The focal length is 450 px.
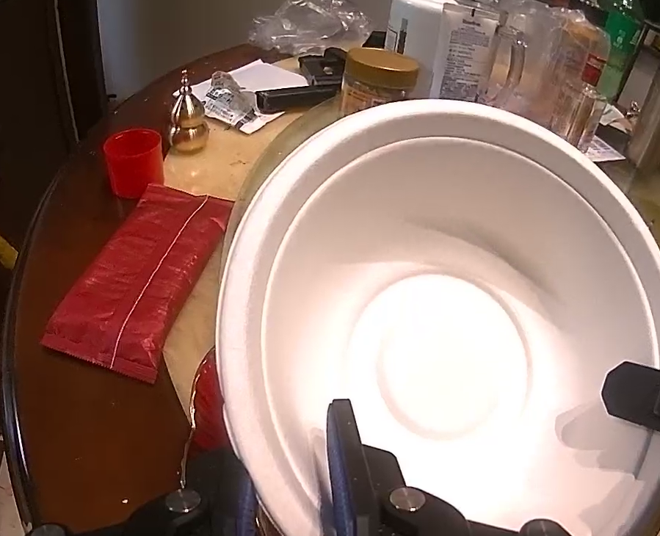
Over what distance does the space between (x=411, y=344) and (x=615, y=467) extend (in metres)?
0.087

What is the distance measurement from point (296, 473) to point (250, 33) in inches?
27.36

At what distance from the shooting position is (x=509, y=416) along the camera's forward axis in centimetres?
14.8

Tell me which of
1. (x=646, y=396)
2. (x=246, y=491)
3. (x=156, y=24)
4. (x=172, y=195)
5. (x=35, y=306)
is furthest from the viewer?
(x=156, y=24)

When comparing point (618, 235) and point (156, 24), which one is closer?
point (618, 235)

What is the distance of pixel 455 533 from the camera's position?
0.066 m

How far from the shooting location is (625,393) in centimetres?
11.9

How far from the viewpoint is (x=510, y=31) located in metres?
0.416

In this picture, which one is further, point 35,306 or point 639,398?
point 35,306

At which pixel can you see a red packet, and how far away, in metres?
(144,275), 0.283 metres

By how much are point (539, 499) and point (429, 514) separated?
8.5 centimetres

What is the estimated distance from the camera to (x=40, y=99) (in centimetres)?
110.3

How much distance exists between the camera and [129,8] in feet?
4.611

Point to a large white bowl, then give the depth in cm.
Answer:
(445,269), 16.2 cm

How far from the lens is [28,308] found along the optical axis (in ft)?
0.878

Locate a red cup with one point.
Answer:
[133,159]

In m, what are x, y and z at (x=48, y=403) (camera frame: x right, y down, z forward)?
(-0.167, 0.079, 0.223)

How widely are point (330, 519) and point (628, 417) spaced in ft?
0.331

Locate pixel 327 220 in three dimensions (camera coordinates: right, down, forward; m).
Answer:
(-0.001, -0.014, 0.131)

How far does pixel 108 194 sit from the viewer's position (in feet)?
1.197
